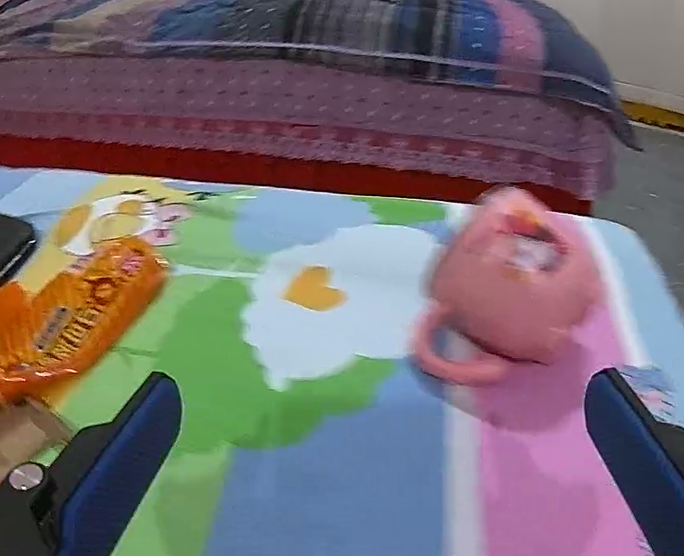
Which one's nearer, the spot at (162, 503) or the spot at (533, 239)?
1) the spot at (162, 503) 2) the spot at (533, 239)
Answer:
1
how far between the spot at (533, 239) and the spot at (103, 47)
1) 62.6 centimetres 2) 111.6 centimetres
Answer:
2
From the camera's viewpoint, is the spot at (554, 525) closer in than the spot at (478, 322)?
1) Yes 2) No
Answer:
1
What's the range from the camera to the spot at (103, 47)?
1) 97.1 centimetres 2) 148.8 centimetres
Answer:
1
